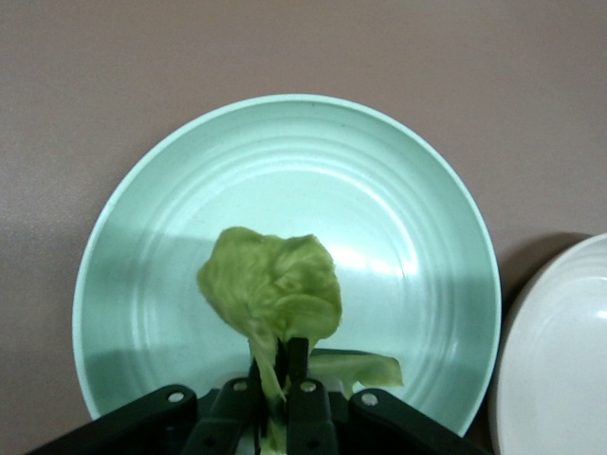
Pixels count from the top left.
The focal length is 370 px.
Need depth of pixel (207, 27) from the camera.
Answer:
19.1 cm.
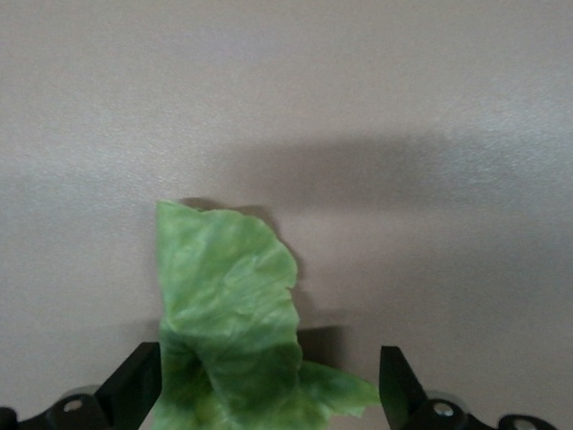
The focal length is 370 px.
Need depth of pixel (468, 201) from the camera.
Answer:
16.2 cm.
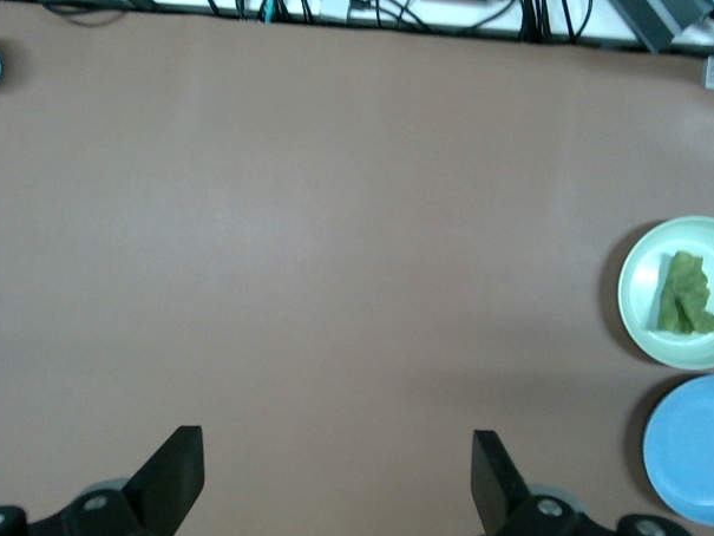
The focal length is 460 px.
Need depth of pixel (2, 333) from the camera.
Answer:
63.4 cm.
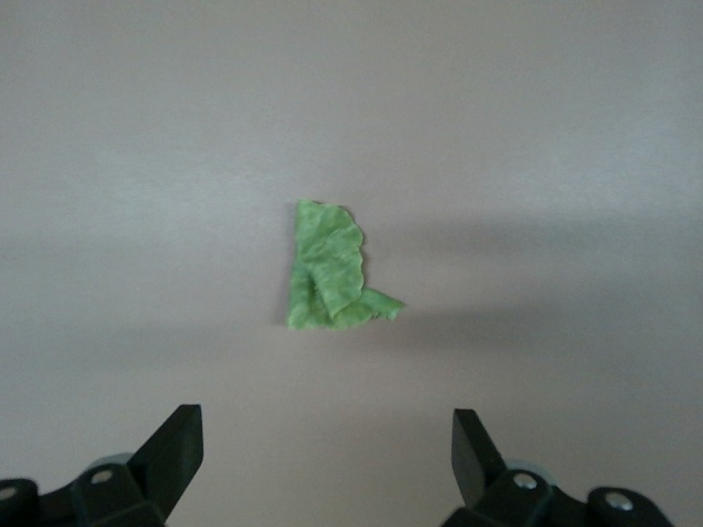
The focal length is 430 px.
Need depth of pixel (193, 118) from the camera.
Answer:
35.9 cm.
